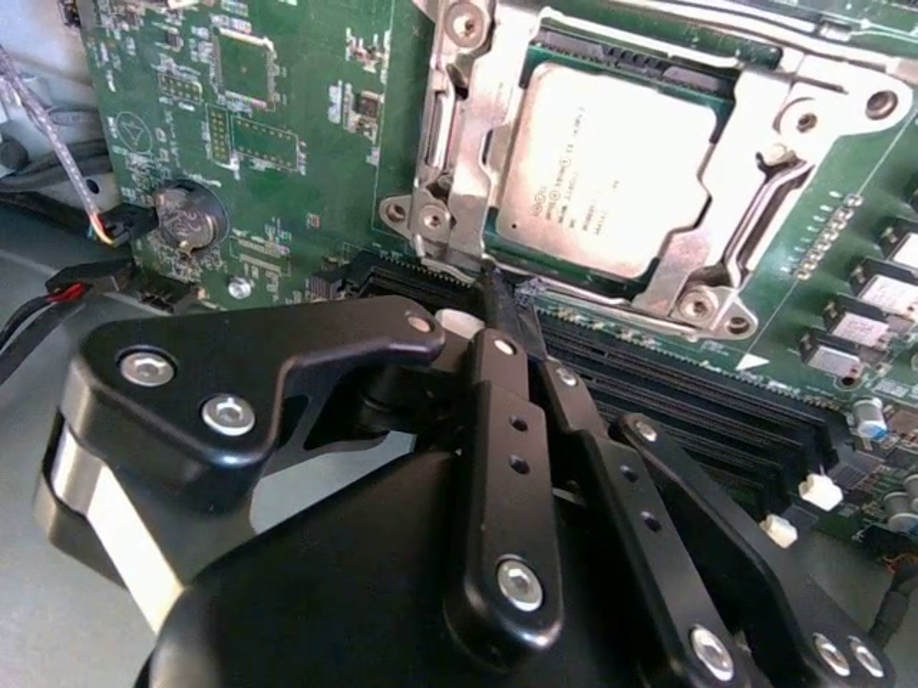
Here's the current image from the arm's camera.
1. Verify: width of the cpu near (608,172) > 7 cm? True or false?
false
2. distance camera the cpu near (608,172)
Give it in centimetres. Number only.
12.4
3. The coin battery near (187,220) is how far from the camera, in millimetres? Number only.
173
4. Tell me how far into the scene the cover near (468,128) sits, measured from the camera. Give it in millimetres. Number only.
128
